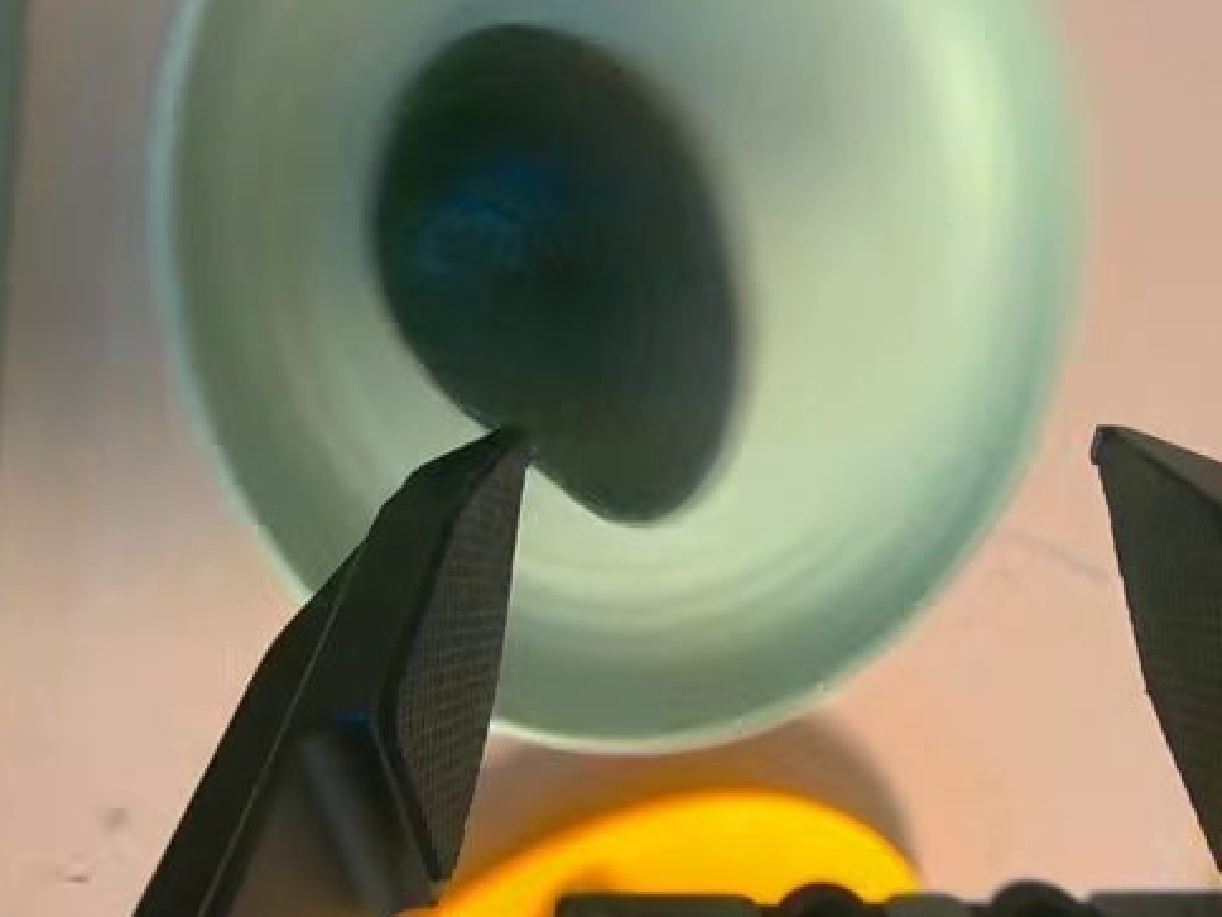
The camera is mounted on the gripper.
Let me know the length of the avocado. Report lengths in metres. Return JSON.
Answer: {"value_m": 0.094}
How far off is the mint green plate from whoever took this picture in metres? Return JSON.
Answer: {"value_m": 0.230}
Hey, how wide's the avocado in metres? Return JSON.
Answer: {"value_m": 0.067}
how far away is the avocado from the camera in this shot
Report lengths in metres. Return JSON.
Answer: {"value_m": 0.186}
